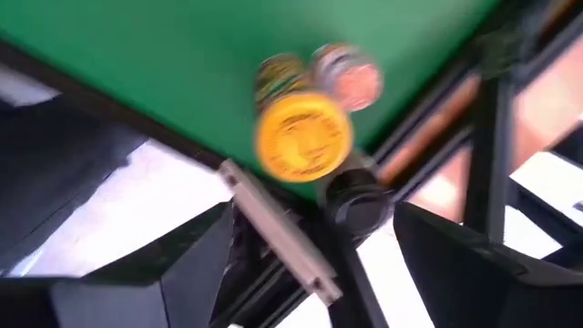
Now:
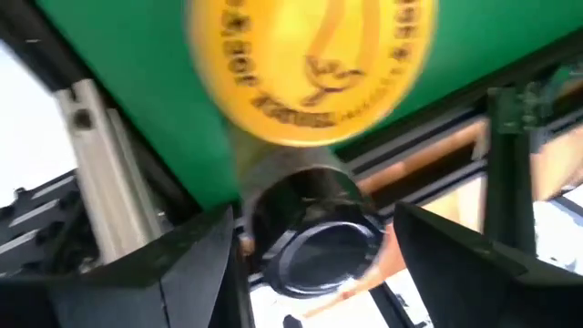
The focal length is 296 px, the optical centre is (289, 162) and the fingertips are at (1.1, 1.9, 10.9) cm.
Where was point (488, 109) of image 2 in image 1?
[479, 58]
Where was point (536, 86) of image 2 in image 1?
[510, 24]
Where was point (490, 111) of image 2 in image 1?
[480, 60]
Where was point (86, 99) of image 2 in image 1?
[229, 170]
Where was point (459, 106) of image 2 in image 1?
[455, 68]
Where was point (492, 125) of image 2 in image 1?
[482, 73]
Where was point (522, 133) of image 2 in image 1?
[502, 76]
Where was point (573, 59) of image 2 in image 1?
out of view
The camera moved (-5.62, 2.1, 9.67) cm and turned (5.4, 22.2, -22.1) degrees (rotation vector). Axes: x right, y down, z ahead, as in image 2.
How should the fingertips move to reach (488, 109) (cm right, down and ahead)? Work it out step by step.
In image 1: (479, 58)
Lens distortion: small
Corrected for the turn = (479, 58) rotated by (-5.4, -22.2, 22.1) degrees = (359, 147)
Parallax in x = 359 − 488 = -129 px
Pixels from centre = 359 − 289 = 70 px
Depth = (focal length × move right − pixels from centre × move ahead) ÷ parallax = (296 × (-5.62) − 70 × 9.67) ÷ (-129) = (-1663.52 − 676.9) ÷ (-129) = -2340.42 ÷ (-129) = 18.1 cm
Right of the camera = (x − centre x) × depth ÷ focal length = (488 − 289) × 18.1 ÷ 296 = 12.2 cm
Down from the camera = (y − centre y) × depth ÷ focal length = (109 − 162) × 18.1 ÷ 296 = -3.2 cm
Offset = (right, down, depth) − fingertips = (12.2, -3.2, 18.1) − (1.1, 1.9, 10.9) = (11.1, -5.1, 7.2) cm
Between the fingers? no
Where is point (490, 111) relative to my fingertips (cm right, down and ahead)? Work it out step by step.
In image 1: (480, 60)
Lens distortion: small
Corrected for the turn = (480, 60) rotated by (-5.4, -22.2, 22.1) degrees = (359, 149)
Parallax in x = 359 − 490 = -131 px
Pixels from centre = 359 − 289 = 70 px
Depth = (focal length × move right − pixels from centre × move ahead) ÷ parallax = (296 × (-5.62) − 70 × 9.67) ÷ (-131) = (-1663.52 − 676.9) ÷ (-131) = -2340.42 ÷ (-131) = 17.9 cm
Right of the camera = (x − centre x) × depth ÷ focal length = (490 − 289) × 17.9 ÷ 296 = 12.2 cm
Down from the camera = (y − centre y) × depth ÷ focal length = (111 − 162) × 17.9 ÷ 296 = -3.1 cm
Offset = (right, down, depth) − fingertips = (12.2, -3.1, 17.9) − (1.1, 1.9, 10.9) = (11.1, -5.0, 7.0) cm
Between the fingers? no
